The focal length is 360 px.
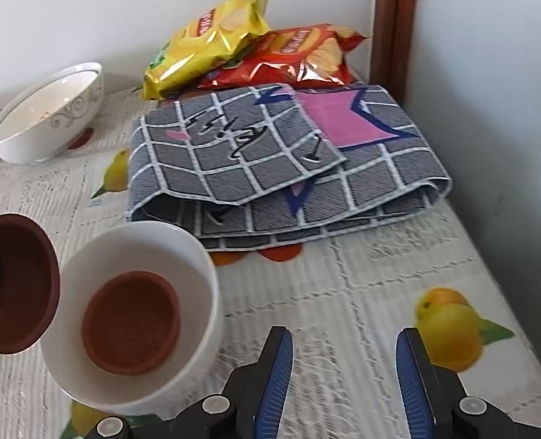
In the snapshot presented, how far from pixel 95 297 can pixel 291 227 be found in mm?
150

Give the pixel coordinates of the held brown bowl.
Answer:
(15,284)

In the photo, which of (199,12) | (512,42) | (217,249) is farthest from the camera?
(199,12)

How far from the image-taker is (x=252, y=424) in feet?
0.220

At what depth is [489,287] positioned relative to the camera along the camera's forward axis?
226 mm

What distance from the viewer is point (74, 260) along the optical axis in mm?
215

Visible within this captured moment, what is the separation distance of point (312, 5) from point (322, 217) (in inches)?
16.46

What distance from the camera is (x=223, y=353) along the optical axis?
8.75 inches

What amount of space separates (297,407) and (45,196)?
358 mm

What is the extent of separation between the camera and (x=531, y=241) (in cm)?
32.2

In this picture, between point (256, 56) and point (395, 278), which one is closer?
point (395, 278)

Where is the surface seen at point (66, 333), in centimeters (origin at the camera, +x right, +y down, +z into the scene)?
(-13.3, 6.7, 19.3)

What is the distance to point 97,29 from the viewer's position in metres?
0.464

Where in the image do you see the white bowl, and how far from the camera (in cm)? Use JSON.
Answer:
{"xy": [146, 310], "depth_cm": 21.3}

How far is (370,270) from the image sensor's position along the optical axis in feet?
0.828

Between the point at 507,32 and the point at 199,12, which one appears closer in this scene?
the point at 507,32

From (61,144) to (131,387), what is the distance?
0.346 meters

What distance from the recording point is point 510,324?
20.4cm

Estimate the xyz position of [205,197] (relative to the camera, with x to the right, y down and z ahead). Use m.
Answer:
(-0.047, -0.016, 0.256)
